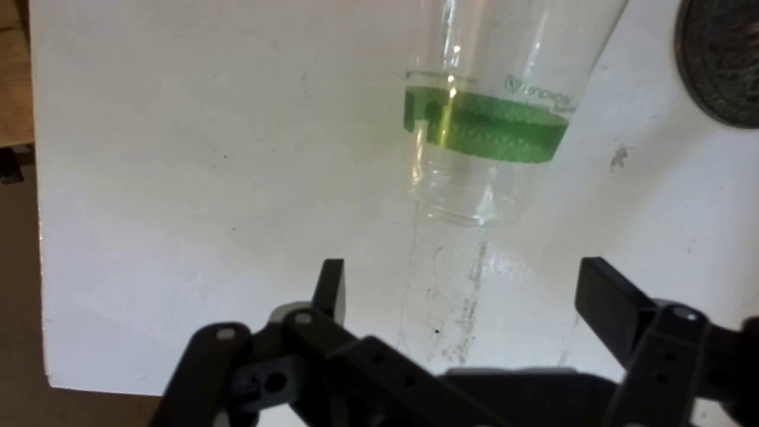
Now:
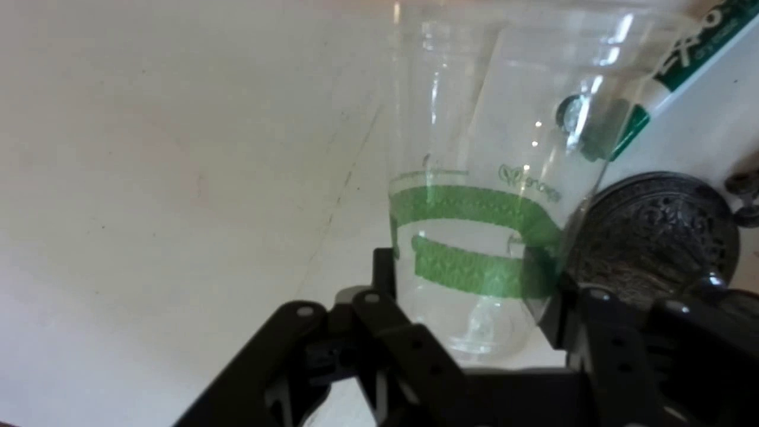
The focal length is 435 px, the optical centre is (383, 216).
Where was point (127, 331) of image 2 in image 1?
[272, 262]
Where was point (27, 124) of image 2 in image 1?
[135, 69]
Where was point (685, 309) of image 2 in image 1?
on the gripper
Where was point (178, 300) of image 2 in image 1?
[313, 214]
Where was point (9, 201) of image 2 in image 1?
[136, 155]
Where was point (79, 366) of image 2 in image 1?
[234, 313]
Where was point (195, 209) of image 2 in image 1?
[307, 110]
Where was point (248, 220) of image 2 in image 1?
[360, 107]
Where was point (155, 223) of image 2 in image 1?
[273, 137]
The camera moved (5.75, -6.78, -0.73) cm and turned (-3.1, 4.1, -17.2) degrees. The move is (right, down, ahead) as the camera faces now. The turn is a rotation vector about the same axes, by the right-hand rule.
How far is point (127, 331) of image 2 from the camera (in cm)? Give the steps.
In image 1: (272, 262)
Lens distortion: small
Without the rotation = (272, 262) rotated by (3.1, -4.1, 17.2) degrees = (234, 199)
Parallax in y = 199 − 331 = -132 px
Pixels from centre = 199 − 216 = -17 px
Depth = (focal length × move down − pixels from centre × move ahead) ÷ parallax = (435 × (-6.78) − (-17) × (-0.73)) ÷ (-132) = (-2949.3 − 12.41) ÷ (-132) = -2961.71 ÷ (-132) = 22.4 cm
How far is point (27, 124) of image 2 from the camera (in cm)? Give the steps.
In image 1: (135, 69)
Lens distortion: small
Without the rotation = (135, 69) rotated by (3.1, -4.1, 17.2) degrees = (148, -41)
Parallax in y = -41 − 124 = -165 px
Pixels from centre = -41 − 216 = -257 px
Depth = (focal length × move down − pixels from centre × move ahead) ÷ parallax = (435 × (-6.78) − (-257) × (-0.73)) ÷ (-165) = (-2949.3 − 187.61) ÷ (-165) = -3136.91 ÷ (-165) = 19.0 cm
